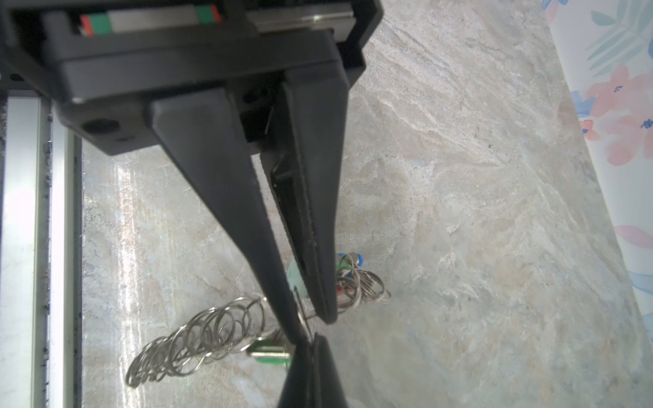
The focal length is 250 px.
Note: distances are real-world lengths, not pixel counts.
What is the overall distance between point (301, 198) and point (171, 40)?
0.052 m

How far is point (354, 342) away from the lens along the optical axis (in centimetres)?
25.4

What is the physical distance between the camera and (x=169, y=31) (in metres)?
0.061

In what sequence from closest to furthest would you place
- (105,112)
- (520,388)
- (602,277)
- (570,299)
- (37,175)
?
(105,112), (37,175), (520,388), (570,299), (602,277)

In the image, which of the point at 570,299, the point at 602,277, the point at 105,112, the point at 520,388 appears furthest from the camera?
the point at 602,277

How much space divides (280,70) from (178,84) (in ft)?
0.086

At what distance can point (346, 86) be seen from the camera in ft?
0.255

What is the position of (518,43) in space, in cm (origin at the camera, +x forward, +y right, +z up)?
(44.9, 32.2, 25.4)

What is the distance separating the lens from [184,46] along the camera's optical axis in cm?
6.2

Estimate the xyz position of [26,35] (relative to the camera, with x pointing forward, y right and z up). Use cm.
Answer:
(5.3, -6.8, 3.6)

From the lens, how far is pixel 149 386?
0.191m

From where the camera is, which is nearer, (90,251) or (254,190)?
(254,190)

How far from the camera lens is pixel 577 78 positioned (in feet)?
1.587

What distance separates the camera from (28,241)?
0.184 metres

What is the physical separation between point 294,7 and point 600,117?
0.618m

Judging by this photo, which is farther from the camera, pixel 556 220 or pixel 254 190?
pixel 556 220

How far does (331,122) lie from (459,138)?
0.340 meters

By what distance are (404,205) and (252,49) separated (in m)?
0.267

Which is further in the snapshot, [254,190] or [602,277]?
[602,277]

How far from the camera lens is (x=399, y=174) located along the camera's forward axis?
31.3 cm

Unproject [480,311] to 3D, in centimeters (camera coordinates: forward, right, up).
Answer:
(31.4, 18.4, -12.2)

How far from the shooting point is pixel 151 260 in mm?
208

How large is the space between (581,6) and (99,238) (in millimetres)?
773
